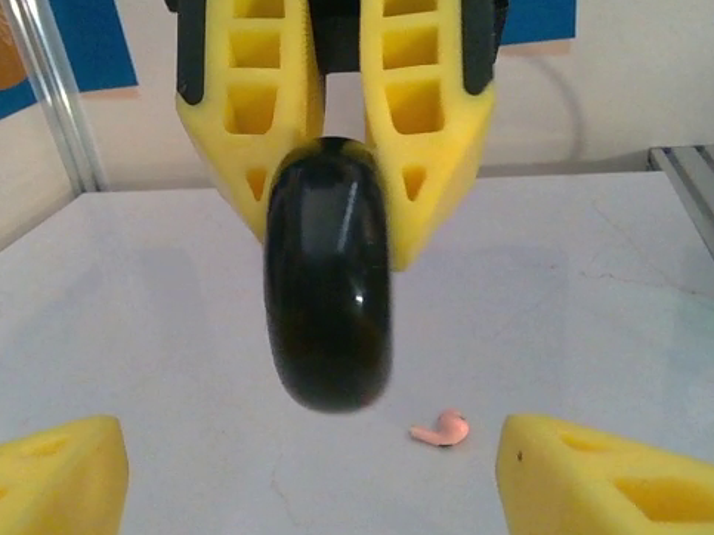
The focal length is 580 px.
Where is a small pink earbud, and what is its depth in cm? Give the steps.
Pixel: (451, 430)
Opposite edges: (423, 441), (465, 420)
Span in pixels = √((465 - 423)² + (441 - 420)²) = 47 px
Physical span ≈ 2.6 cm
Depth = focal length · physical span / span in pixels = 580 · 2.6 / 47 = 32.1 cm
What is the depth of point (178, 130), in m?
0.775
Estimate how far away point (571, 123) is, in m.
0.626
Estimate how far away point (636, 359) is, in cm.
35.1
